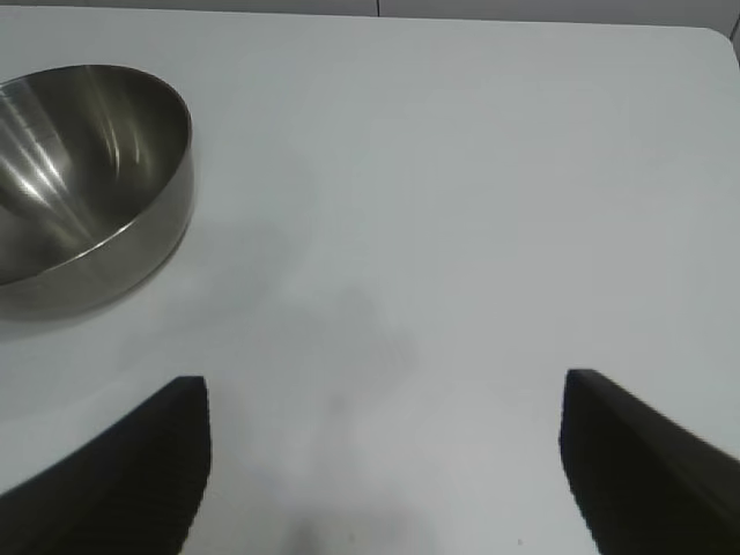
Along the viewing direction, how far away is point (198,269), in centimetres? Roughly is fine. 44
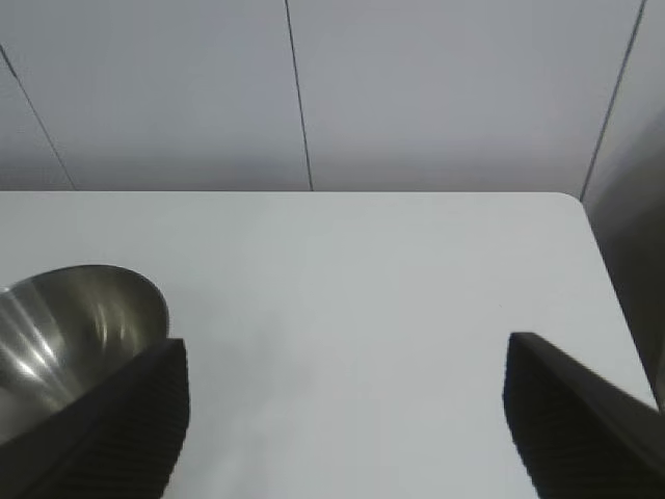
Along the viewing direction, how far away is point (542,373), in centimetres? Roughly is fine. 10
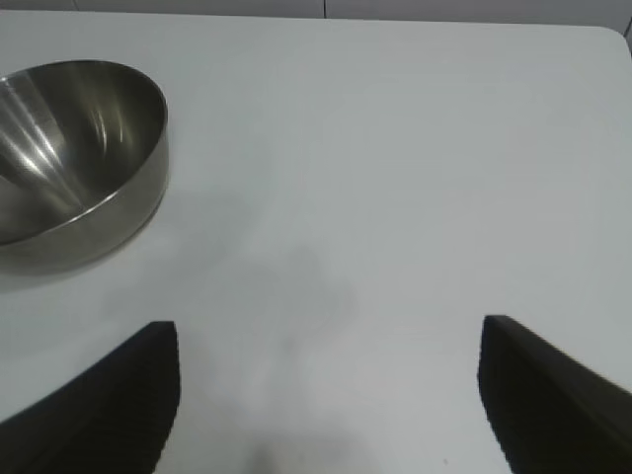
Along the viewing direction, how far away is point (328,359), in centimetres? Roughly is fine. 36
